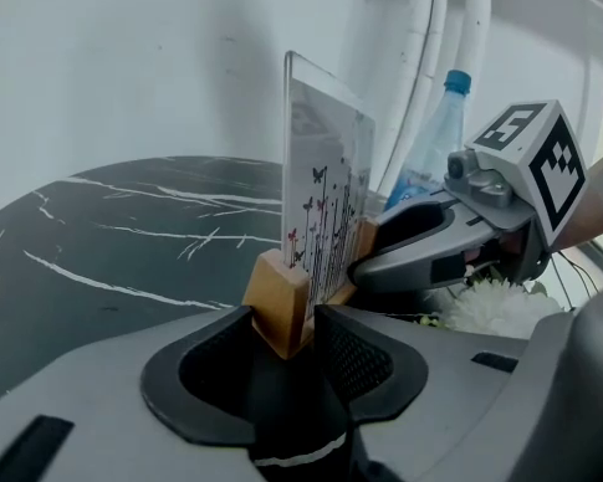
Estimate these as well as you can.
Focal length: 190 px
direct distance the surface at (214,59)–the surface at (280,300): 49.0 cm
the surface at (233,204) range from camera: 23.0 cm
Distance (the surface at (333,55), the surface at (233,204)): 76.3 cm
measured depth of the surface at (214,59): 26.8 cm
the surface at (333,55) z-depth: 52.4 cm
closest between the surface at (198,265) and the surface at (313,73): the surface at (313,73)
the surface at (255,178) depth (from camera): 33.1 cm
